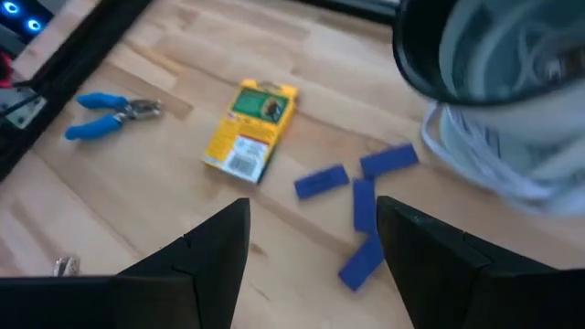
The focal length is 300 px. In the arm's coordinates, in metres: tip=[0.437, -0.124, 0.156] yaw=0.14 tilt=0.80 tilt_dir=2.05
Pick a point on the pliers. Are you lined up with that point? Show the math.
Pliers: at (141, 109)
Where the gripper would land, going straight down: (365, 253)
Offset right in the picture ≈ -0.260 m
Offset up in the picture ≈ 0.179 m
Picture right, in the arm's axes = (cos(yaw), sin(yaw)) = (cos(0.14), sin(0.14)) = (0.990, 0.140)
Picture up, in the arm's axes = (-sin(yaw), cos(yaw)) = (-0.140, 0.990)
Move = offset right × picture right + offset up × picture up = -0.260 × (0.990, 0.140) + 0.179 × (-0.140, 0.990) = (-0.282, 0.141) m
New position = tip + move = (0.437, -0.124) + (-0.282, 0.141) = (0.155, 0.017) m
Length of the move = √((-0.282)² + 0.141²) = 0.315 m
Lined up (within 0.02 m)? 0.315 ≥ 0.02, so no
